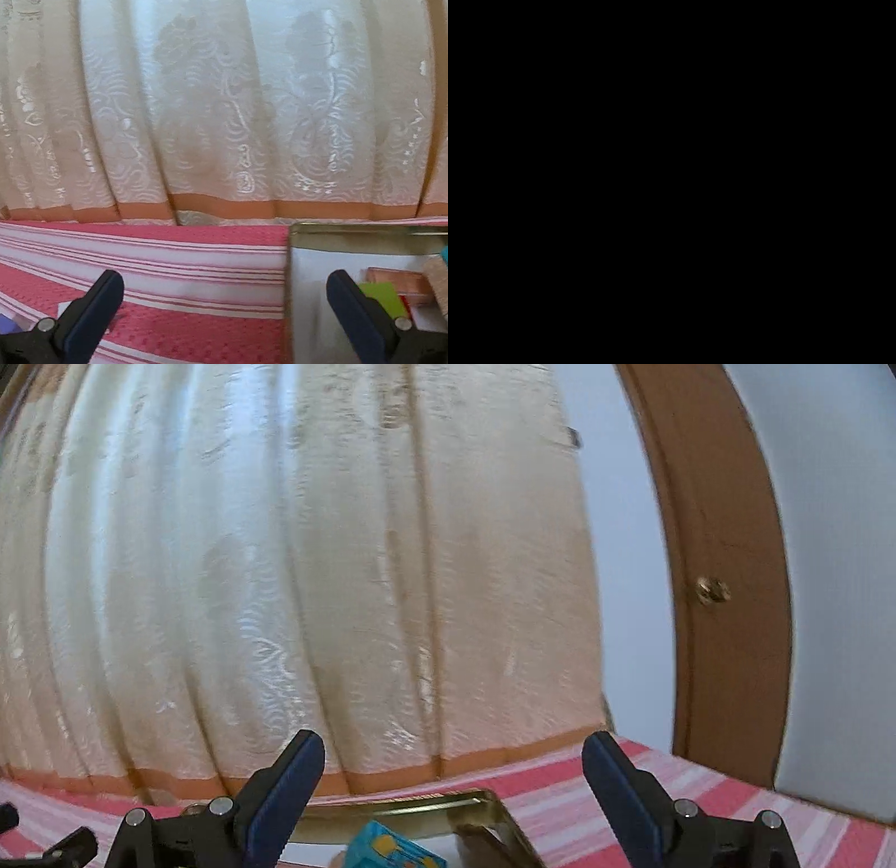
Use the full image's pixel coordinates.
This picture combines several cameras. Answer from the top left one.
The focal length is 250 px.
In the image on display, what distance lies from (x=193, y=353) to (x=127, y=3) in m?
0.433

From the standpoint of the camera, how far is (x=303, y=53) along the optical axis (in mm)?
269

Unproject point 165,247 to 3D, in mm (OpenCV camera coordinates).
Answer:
(-78, 86, 312)

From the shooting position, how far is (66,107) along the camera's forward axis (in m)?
0.293

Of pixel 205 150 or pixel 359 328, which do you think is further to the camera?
pixel 205 150

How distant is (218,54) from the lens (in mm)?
265

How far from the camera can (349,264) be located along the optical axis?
0.777 feet

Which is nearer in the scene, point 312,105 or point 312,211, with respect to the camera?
point 312,105

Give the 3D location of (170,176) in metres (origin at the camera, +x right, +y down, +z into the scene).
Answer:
(-0.082, -0.009, 0.370)

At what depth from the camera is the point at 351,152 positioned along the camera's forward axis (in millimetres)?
302

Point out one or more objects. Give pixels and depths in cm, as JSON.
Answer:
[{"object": "tray", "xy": [382, 232], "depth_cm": 23.8}]

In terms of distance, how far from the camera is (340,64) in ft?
0.844

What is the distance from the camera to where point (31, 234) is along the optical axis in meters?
0.340

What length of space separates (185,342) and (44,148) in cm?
38.1

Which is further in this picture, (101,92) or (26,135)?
(26,135)

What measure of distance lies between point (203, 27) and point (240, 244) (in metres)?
0.281

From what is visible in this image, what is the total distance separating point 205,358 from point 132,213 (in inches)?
10.20

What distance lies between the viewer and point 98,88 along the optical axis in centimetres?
27.4
